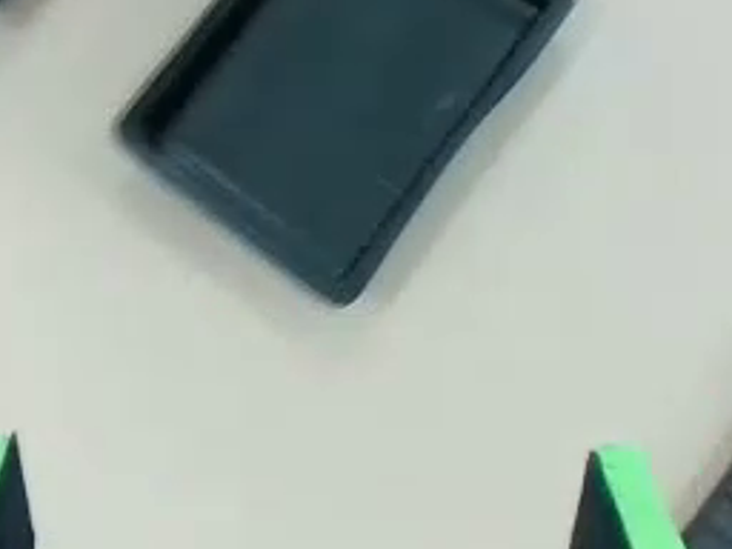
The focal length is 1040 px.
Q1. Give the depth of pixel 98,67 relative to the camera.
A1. 50.0 cm

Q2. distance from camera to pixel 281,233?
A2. 48.5 cm

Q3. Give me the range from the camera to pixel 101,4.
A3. 50.2 cm

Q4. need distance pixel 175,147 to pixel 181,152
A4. 0.4 cm

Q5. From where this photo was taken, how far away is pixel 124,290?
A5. 49.1 cm

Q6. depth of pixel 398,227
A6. 45.5 cm

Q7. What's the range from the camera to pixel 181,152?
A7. 49.0 cm

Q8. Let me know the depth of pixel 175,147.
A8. 49.0 cm

